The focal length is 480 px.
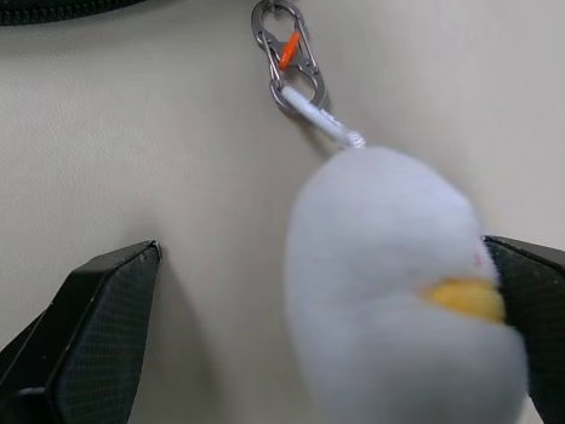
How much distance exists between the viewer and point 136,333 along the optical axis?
8.3 centimetres

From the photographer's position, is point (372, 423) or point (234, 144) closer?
point (372, 423)

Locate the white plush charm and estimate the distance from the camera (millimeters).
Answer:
(400, 313), 76 millimeters

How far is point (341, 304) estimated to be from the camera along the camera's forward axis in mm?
79

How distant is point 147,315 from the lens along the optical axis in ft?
0.279

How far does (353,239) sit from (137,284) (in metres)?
0.039

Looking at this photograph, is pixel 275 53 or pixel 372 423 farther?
pixel 275 53

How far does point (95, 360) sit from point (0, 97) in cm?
6.2

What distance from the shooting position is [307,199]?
9.1cm

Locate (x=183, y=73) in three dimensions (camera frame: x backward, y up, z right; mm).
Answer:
(-110, 32, -23)

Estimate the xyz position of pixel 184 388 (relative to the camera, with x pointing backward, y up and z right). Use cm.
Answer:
(-9.7, -3.6, -2.0)

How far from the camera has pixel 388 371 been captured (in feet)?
0.243

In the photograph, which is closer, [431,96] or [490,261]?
[490,261]

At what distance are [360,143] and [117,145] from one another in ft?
0.181

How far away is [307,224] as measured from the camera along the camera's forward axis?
0.089m

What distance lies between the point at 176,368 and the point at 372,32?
9.7 cm

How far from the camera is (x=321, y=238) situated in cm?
8.5

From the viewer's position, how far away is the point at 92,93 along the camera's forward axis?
0.339 ft
